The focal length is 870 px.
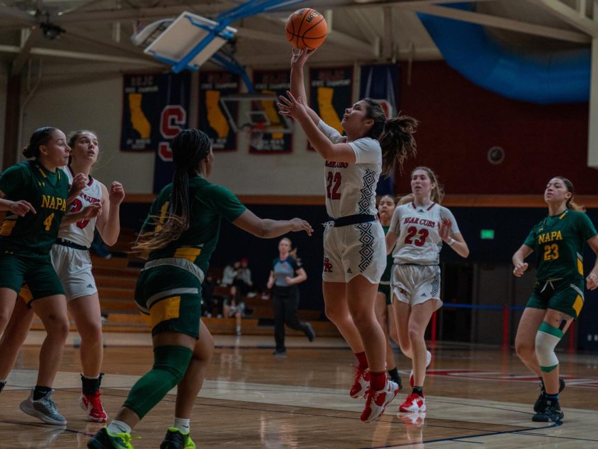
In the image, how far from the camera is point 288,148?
72.2 ft

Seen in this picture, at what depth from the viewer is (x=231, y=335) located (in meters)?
19.1

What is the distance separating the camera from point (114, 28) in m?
22.0

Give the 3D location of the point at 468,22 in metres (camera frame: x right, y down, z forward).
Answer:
(3.51, -4.17, 17.97)

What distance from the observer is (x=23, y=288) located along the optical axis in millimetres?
5347

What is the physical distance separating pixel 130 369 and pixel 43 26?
12.1 m

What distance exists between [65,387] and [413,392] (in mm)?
2948

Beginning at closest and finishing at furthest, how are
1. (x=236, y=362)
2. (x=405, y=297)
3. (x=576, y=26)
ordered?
1. (x=405, y=297)
2. (x=236, y=362)
3. (x=576, y=26)

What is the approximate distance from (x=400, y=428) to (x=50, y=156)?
2848mm

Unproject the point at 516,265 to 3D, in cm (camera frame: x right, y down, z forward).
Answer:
(180, 34, 720)

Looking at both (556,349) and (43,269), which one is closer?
(43,269)

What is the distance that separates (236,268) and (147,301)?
17.9 m

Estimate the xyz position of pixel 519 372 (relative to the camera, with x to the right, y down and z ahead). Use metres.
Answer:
(3.24, 2.17, 12.76)

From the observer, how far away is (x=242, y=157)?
22.6m

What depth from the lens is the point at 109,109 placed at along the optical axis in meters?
23.8

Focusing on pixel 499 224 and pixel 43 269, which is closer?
pixel 43 269

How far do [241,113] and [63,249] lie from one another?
1680 cm

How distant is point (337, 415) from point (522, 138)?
49.9ft

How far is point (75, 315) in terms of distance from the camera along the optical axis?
5.51 m

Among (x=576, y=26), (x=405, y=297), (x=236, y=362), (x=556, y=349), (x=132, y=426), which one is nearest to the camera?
(x=132, y=426)

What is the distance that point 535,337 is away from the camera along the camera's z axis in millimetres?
6850

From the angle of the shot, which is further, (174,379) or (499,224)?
(499,224)

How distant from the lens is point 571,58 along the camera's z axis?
59.2ft
